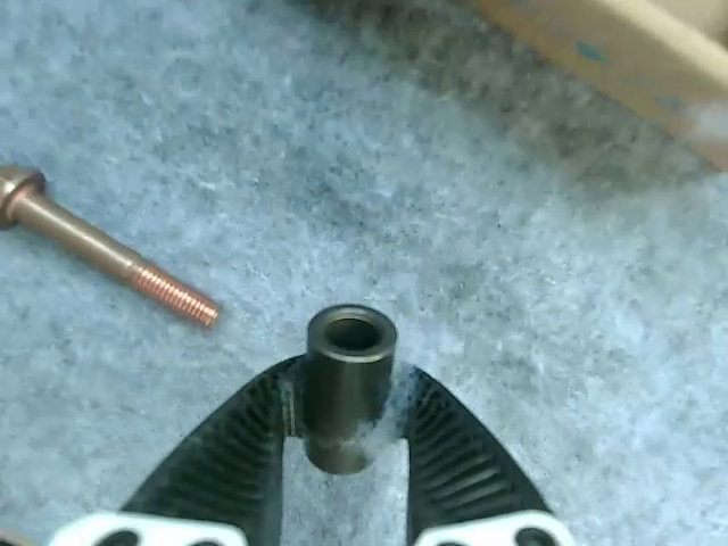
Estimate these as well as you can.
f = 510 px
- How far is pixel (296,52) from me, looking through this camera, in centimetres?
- approx. 14.6 centimetres
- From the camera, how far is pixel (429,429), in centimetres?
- approx. 10.2 centimetres
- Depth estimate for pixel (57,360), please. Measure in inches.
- approx. 6.7 inches
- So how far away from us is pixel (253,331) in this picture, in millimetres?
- approx. 166 millimetres
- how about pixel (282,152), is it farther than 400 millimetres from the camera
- no
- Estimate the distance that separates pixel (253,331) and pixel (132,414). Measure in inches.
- approx. 2.1 inches
